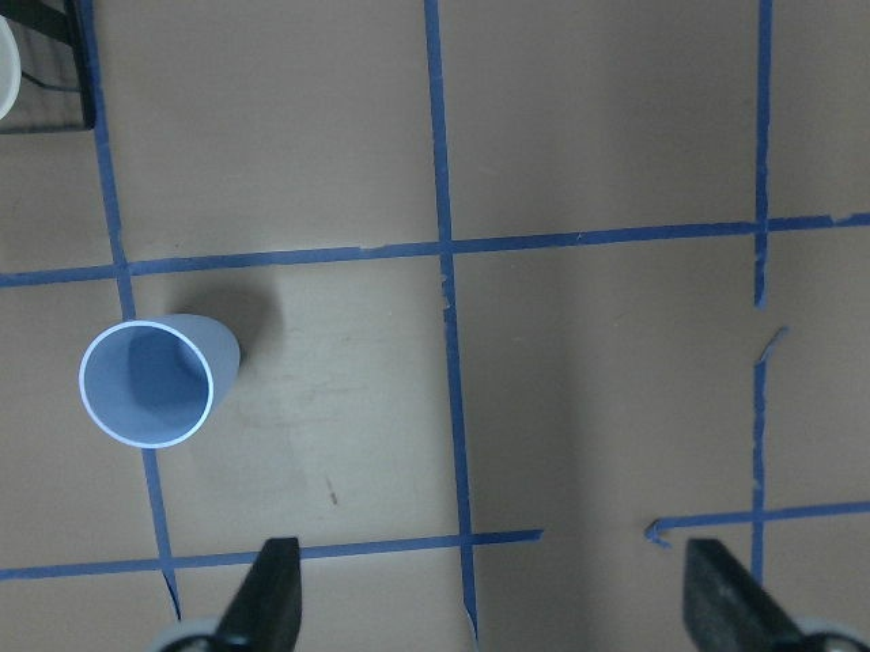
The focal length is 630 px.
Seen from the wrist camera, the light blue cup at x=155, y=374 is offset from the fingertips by 8.7 in to the left.
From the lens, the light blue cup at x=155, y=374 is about 18.0 in away.
